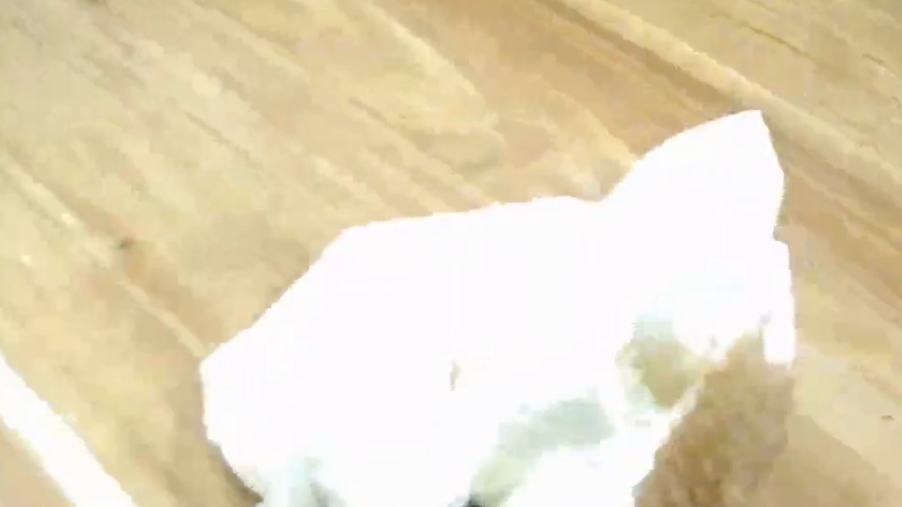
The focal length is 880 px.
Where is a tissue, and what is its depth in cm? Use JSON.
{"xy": [568, 364], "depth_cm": 11.6}
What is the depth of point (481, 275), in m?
0.125
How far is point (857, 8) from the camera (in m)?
0.240
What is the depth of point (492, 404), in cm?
11.2
